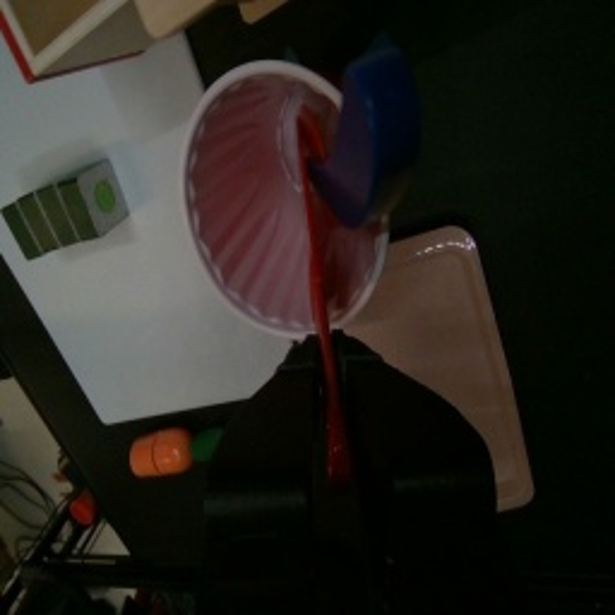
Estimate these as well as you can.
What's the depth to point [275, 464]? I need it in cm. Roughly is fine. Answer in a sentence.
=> The camera sees point [275, 464] at a depth of 7 cm.
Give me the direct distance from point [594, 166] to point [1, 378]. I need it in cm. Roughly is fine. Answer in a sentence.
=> In the real scene, point [594, 166] and point [1, 378] are separated by 65 cm, point to point.
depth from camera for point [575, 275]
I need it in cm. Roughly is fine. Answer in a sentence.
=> Point [575, 275] has a depth from the camera of 29 cm.
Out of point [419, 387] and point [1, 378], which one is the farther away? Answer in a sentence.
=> Of point [419, 387] and point [1, 378], the one with the larger depth is point [1, 378].
